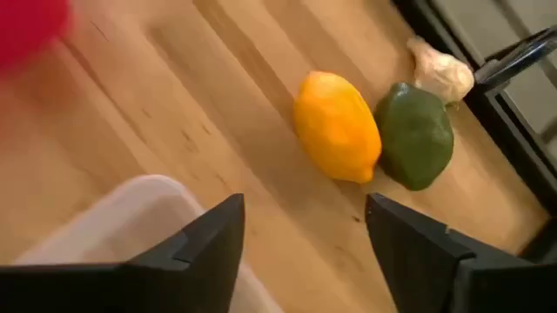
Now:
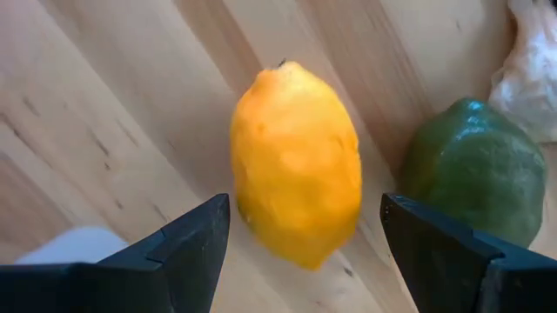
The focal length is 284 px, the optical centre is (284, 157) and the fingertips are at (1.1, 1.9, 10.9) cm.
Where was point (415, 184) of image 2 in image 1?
[382, 129]
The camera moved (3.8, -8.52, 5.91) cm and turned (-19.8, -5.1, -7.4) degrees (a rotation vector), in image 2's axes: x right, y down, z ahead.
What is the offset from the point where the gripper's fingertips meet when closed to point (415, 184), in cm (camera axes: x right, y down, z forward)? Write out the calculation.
In image 1: (382, 129)
Lens distortion: small
Corrected for the turn = (382, 129) rotated by (19.8, 5.1, 7.4) degrees = (433, 36)
Shift in y = 36 − 184 = -148 px
Pixels from centre = 36 − 157 = -121 px
Depth = (focal length × move down − pixels from centre × move ahead) / shift = (284 × (-8.52) − (-121) × 5.91) / (-148) = (-2419.68 − (-715.11)) / (-148) = -1704.57 / (-148) = 11.5 cm
Right of the camera = (x − centre x) × depth / focal length = (415 − 284) × 11.5 / 284 = 5.3 cm
Down from the camera = (y − centre y) × depth / focal length = (184 − 157) × 11.5 / 284 = 1.1 cm
Offset = (right, down, depth) − fingertips = (5.3, 1.1, 11.5) − (1.1, 1.9, 10.9) = (4.2, -0.8, 0.6) cm
Is that point where the fingertips would close? maybe
